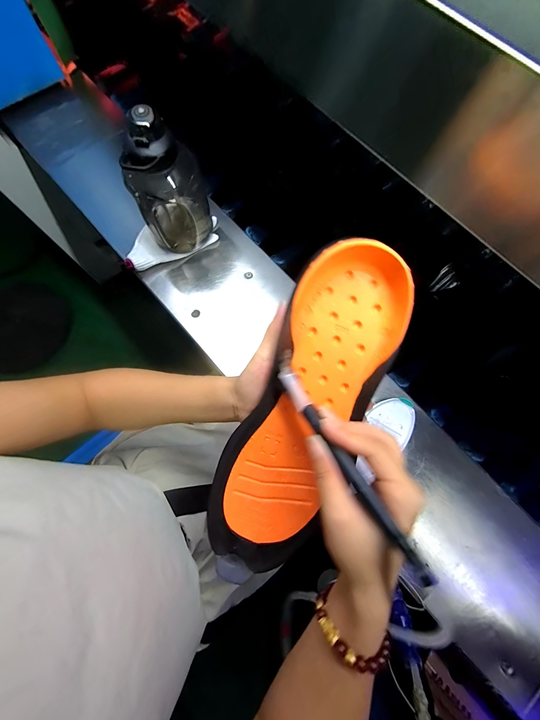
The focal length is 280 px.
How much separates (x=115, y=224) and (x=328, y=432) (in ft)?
2.221

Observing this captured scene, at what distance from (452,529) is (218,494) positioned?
1.398 feet

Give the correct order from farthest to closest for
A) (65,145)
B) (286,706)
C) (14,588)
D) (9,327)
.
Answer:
(9,327) → (65,145) → (286,706) → (14,588)

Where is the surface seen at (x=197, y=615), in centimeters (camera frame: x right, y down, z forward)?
(-6.6, 23.9, 25.4)

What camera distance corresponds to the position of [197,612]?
0.255 m

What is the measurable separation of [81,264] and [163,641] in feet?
4.065

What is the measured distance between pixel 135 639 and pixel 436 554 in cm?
46.9

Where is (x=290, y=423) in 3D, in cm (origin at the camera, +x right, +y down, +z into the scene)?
(2.1, 6.2, 26.7)

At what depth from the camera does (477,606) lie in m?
0.409

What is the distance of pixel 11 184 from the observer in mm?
823

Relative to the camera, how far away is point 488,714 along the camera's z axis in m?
0.434

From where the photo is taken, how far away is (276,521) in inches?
10.47

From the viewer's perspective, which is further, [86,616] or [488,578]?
[488,578]

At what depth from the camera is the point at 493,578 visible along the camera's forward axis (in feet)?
1.369

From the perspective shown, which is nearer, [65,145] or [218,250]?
[218,250]

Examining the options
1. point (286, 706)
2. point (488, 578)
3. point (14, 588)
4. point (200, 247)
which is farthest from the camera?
point (200, 247)

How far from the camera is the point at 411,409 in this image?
470 millimetres

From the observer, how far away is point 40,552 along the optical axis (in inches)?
6.01

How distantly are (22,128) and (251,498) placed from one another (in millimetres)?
1010

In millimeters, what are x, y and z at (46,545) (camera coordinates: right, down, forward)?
(-124, 104, 157)

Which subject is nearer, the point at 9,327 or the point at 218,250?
the point at 218,250

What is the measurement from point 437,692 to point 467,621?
16.1 cm

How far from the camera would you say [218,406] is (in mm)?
282
